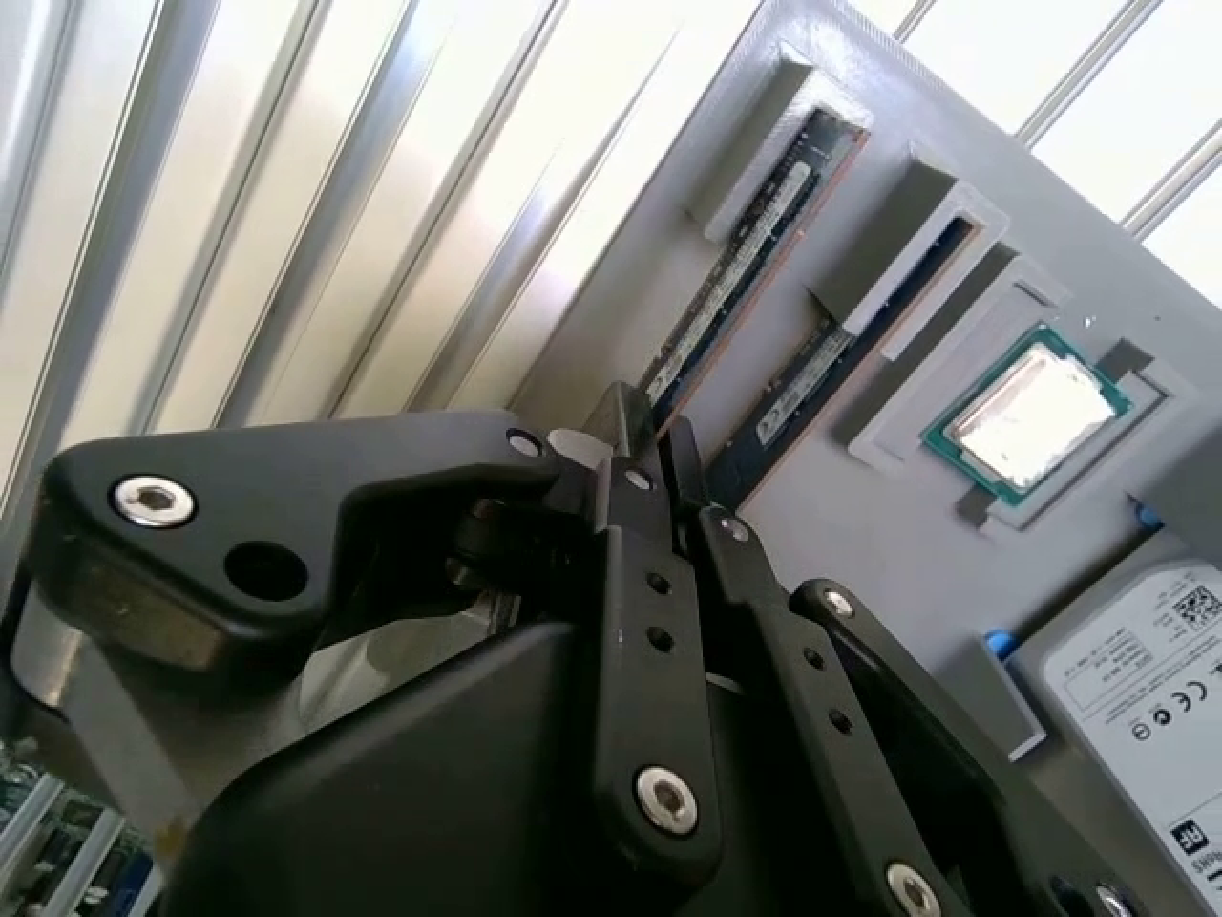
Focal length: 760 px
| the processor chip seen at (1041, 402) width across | 3.7 cm |
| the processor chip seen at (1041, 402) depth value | 17.9 cm |
